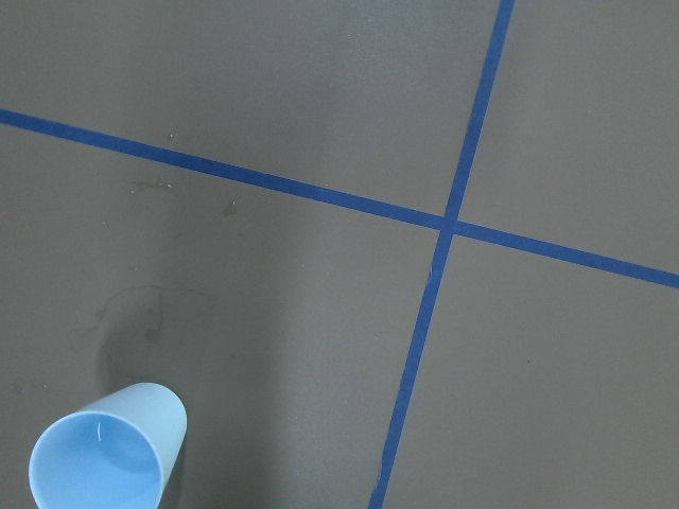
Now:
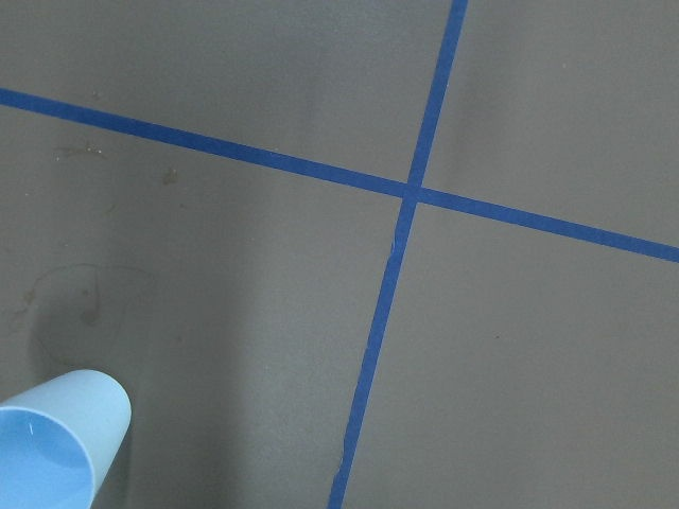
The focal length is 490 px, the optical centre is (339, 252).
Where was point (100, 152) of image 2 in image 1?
[169, 186]
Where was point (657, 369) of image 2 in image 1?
out of view
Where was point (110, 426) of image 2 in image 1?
[173, 434]
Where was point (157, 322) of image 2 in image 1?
[213, 340]
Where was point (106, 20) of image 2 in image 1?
[180, 72]
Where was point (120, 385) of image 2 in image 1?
[178, 397]
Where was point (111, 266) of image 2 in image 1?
[175, 288]
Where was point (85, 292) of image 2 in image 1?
[150, 311]
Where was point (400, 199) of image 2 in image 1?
[438, 232]
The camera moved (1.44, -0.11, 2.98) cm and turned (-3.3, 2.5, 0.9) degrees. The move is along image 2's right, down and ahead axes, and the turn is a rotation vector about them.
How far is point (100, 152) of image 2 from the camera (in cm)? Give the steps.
In image 1: (169, 186)
Lens distortion: small
Corrected for the turn = (169, 186) rotated by (3.3, -2.5, -0.9) degrees = (142, 159)
Parallax in x = 142 − 100 = 42 px
Pixels from centre = 142 − 339 = -197 px
Depth = (focal length × move right − pixels from centre × move ahead) / parallax = (490 × 1.44 − (-197) × 2.98) / 42 = (705.6 − (-587.06)) / 42 = 1292.66 / 42 = 30.8 cm
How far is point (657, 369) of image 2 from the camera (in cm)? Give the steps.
In image 1: out of view, so can't triangulate
Depth by eye ≈ 34.9 cm
